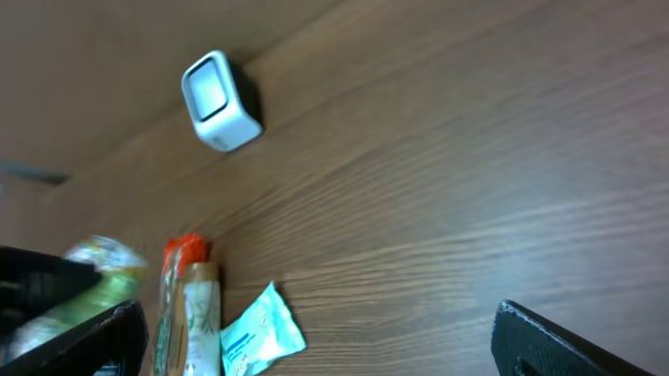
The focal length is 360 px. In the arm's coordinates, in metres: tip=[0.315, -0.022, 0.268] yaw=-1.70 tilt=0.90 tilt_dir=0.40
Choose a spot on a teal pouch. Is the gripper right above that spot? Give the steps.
Teal pouch: pixel (262, 337)
Going straight down, the gripper lands at: (485, 310)
Error right in the image ≈ -0.239 m
Error up in the image ≈ -0.034 m
Image right, in the arm's axes = (cos(yaw), sin(yaw)) = (cos(-1.70), sin(-1.70)) = (-0.129, -0.992)
Image up, in the arm's axes = (-sin(yaw), cos(yaw)) = (0.992, -0.129)
Move = error right · image right + error up · image up = -0.239 · (-0.129, -0.992) + (-0.034) · (0.992, -0.129) = (-0.003, 0.241) m
New position = tip + move = (0.315, -0.022) + (-0.003, 0.241) = (0.312, 0.219) m
Length of the move = √((-0.003)² + 0.241²) = 0.241 m
Lined up (within 0.02 m)? 0.241 ≥ 0.02, so no
